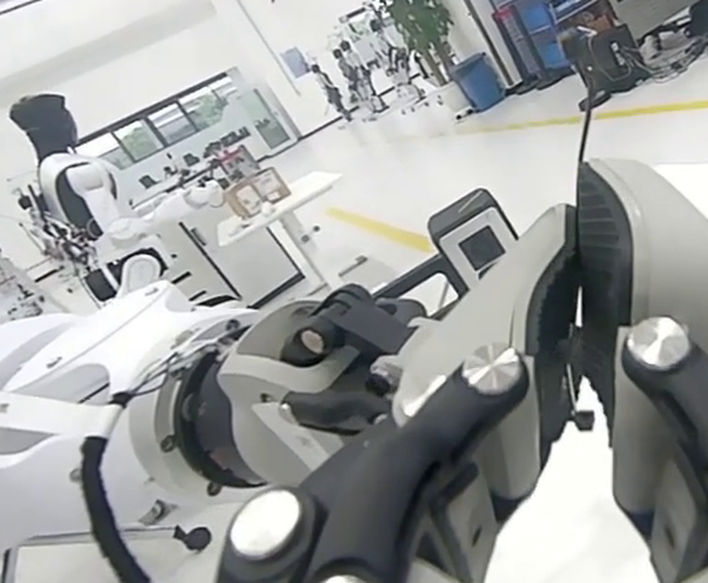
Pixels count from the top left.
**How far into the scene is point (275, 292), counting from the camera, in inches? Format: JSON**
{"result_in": 152.3}

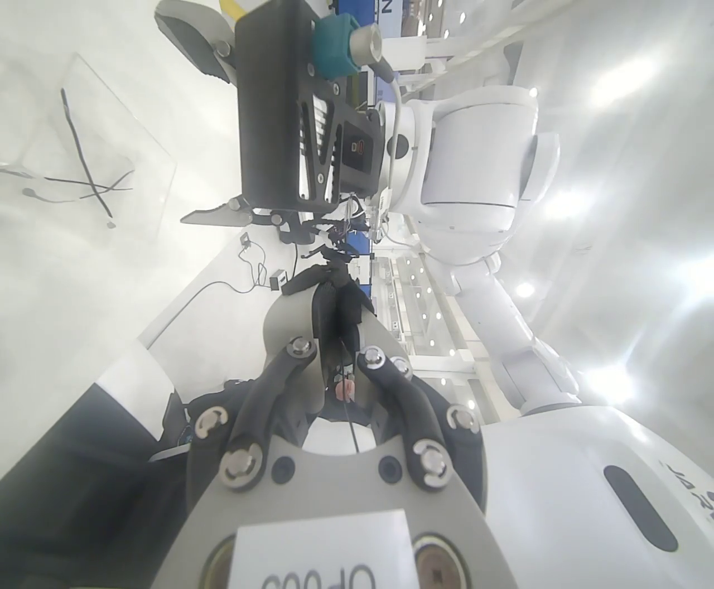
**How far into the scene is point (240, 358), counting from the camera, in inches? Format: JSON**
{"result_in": 67.9}

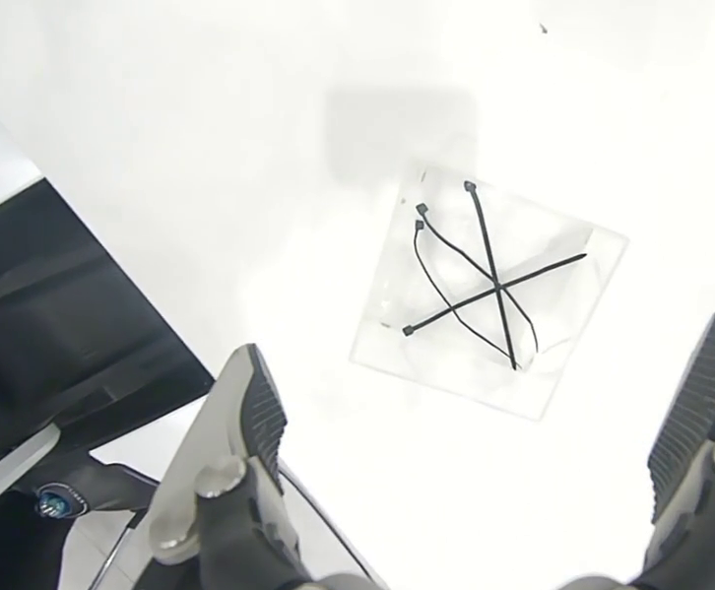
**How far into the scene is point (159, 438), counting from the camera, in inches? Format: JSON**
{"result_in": 27.8}

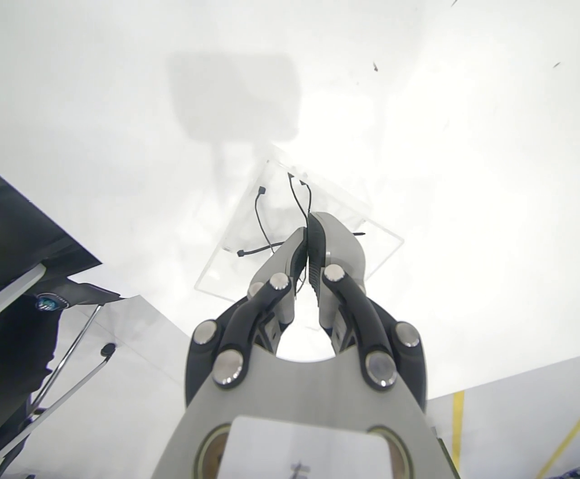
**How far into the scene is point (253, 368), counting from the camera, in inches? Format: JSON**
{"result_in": 2.3}

